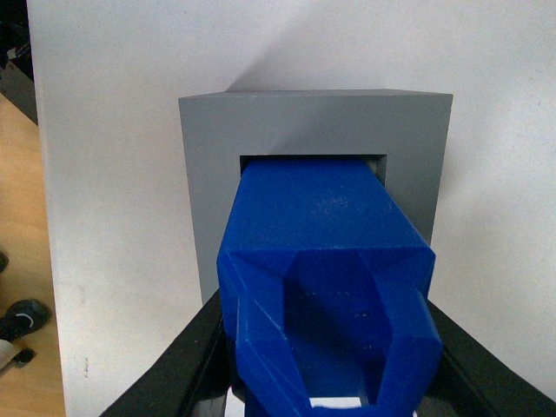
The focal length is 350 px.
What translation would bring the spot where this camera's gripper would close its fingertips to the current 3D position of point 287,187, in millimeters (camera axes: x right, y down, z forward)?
(-5, -30, 0)

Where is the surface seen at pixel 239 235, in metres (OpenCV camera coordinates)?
(-0.008, 0.005, 0.072)

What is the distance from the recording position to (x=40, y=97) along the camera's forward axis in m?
0.200

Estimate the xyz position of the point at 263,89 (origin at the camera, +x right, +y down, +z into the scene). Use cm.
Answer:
(-0.8, -7.0, 19.5)

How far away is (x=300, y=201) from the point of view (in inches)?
3.51

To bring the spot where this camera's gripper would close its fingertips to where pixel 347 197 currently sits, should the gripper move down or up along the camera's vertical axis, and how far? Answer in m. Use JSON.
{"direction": "up", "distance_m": 0.027}

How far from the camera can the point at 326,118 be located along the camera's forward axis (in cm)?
11.3

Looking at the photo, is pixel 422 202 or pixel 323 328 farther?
pixel 422 202

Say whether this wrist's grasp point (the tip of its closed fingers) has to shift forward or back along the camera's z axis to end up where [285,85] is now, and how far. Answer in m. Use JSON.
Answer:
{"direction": "forward", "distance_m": 0.094}

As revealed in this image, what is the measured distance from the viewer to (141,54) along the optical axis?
0.190 meters

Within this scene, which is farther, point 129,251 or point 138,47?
point 129,251

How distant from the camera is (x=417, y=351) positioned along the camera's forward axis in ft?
0.202

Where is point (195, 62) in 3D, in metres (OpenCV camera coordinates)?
(-0.046, -0.083, 0.191)

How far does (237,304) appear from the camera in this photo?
0.068 meters

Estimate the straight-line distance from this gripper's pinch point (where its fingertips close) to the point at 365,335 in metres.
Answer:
0.030

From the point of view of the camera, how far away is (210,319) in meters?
0.076

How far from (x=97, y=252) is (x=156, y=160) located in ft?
0.258

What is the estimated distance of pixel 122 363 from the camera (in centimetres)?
26.3

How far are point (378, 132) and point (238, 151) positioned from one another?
0.047 metres

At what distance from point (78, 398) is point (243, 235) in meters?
0.295

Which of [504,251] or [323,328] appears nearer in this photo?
[323,328]

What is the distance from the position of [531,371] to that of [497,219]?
135mm

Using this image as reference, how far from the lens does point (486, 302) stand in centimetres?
24.0

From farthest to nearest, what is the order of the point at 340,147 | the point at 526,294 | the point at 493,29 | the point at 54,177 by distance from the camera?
the point at 526,294, the point at 54,177, the point at 493,29, the point at 340,147

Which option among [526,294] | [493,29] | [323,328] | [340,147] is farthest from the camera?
[526,294]

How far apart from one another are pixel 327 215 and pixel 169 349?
0.045 meters
